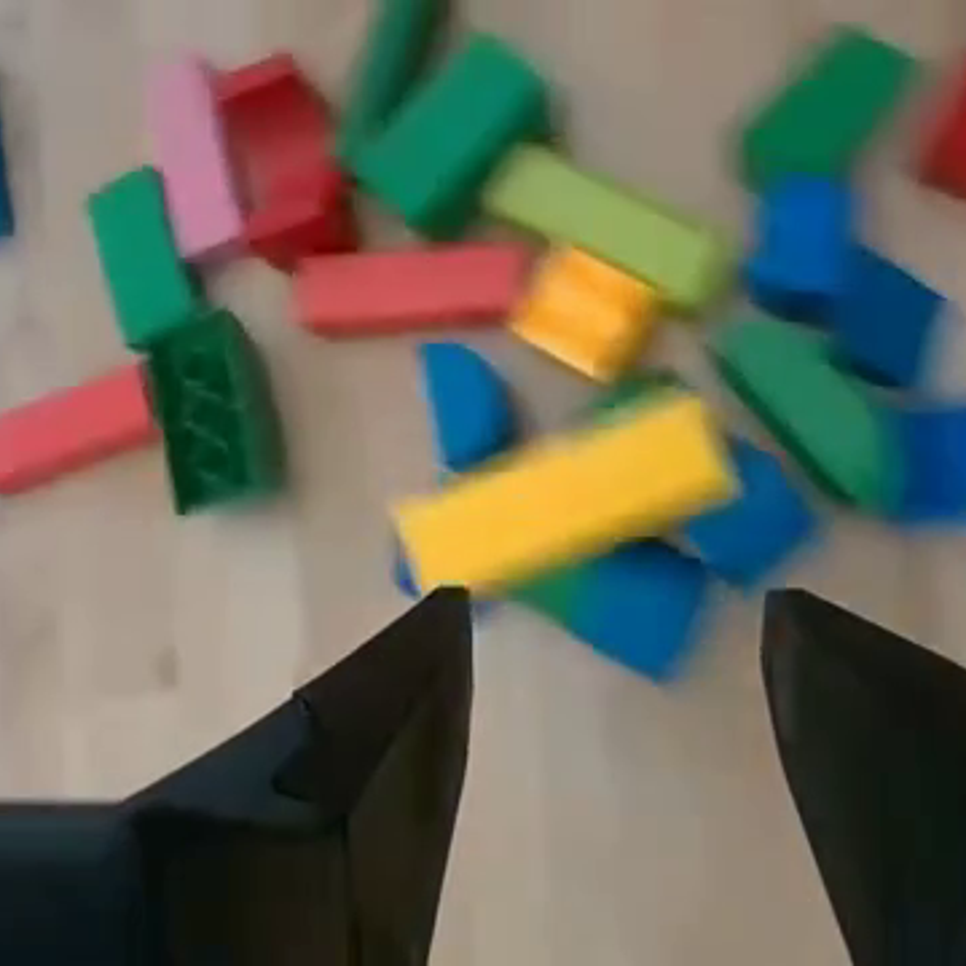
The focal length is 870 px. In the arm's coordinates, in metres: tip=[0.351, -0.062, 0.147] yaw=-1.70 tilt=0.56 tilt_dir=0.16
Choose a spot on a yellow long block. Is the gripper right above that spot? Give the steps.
Yellow long block: pixel (570, 489)
Where the gripper would land: (662, 648)
Gap right in the picture ≈ -0.023 m
Gap up in the picture ≈ 0.042 m
Picture right, in the arm's axes = (cos(yaw), sin(yaw)) = (cos(-1.70), sin(-1.70)) = (-0.129, -0.992)
Picture up, in the arm's axes = (-sin(yaw), cos(yaw)) = (0.992, -0.129)
Move = gap right · picture right + gap up · picture up = -0.023 · (-0.129, -0.992) + 0.042 · (0.992, -0.129) = (0.045, 0.017) m
Goal = tip + move = (0.351, -0.062) + (0.045, 0.017) = (0.396, -0.045) m
Length of the move = √(0.045² + 0.017²) = 0.048 m
Lined up (within 0.02 m)? 0.048 ≥ 0.02, so no
